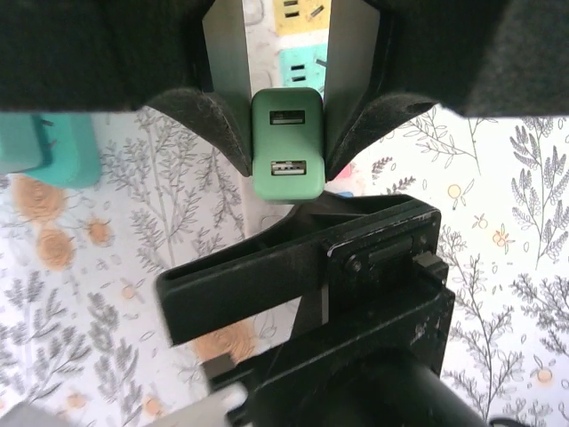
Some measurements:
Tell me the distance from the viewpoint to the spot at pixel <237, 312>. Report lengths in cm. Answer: Approximately 10.6 cm.
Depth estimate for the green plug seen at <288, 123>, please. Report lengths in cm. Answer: Approximately 12.3 cm.
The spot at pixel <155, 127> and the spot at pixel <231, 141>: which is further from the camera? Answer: The spot at pixel <155, 127>.
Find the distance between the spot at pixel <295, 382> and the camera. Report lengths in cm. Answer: Approximately 9.6 cm.
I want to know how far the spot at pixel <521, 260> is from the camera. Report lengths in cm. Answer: Approximately 22.4 cm.
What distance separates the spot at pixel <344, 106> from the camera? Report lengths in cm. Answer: Approximately 7.6 cm.
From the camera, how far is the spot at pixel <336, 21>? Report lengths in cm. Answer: Approximately 8.8 cm.
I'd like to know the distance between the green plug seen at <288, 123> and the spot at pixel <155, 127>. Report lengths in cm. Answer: Approximately 15.2 cm.
